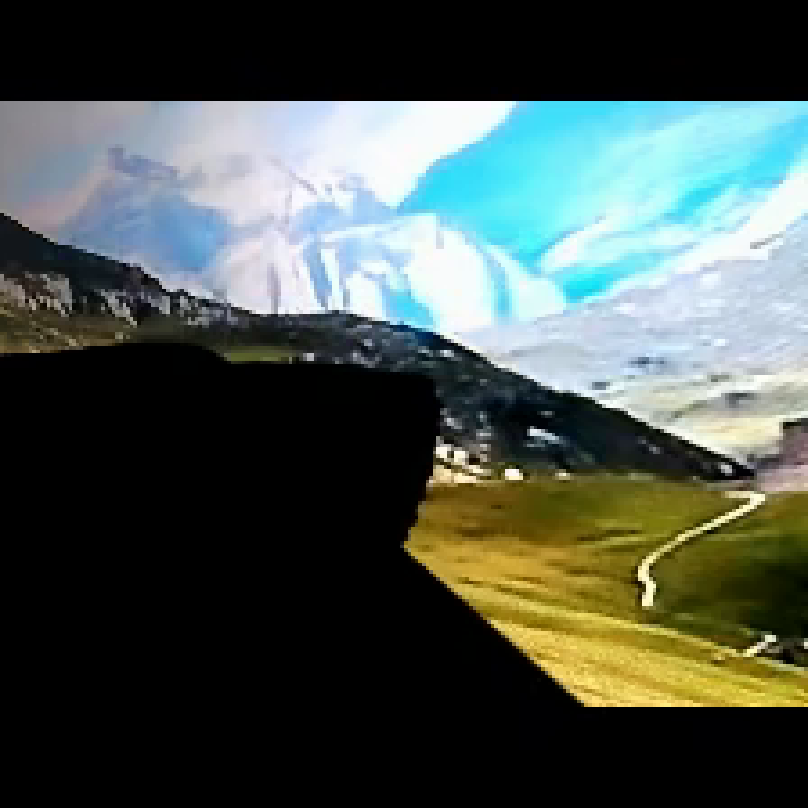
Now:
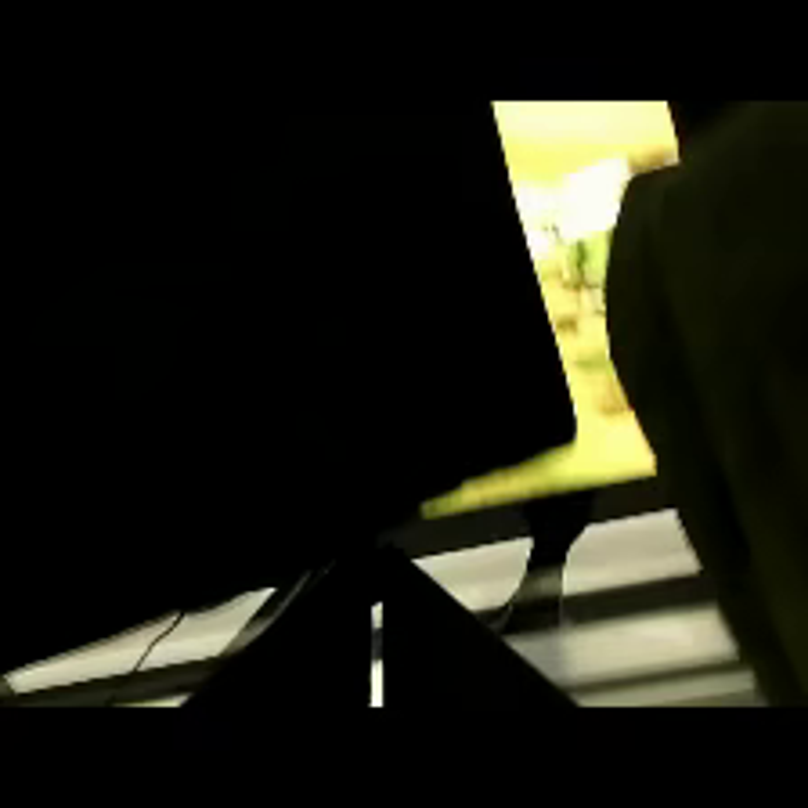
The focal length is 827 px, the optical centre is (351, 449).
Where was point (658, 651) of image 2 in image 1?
out of view
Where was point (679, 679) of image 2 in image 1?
out of view
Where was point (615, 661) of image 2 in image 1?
out of view
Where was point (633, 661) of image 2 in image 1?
out of view
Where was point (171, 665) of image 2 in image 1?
out of view
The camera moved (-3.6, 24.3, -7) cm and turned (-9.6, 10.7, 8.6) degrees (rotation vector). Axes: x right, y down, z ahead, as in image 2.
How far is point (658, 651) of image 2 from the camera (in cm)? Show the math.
Match in image 1: out of view, so can't triangulate
Estimated depth ≈ 38.0 cm
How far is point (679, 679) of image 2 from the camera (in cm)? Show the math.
Match in image 1: out of view, so can't triangulate
Estimated depth ≈ 38.0 cm
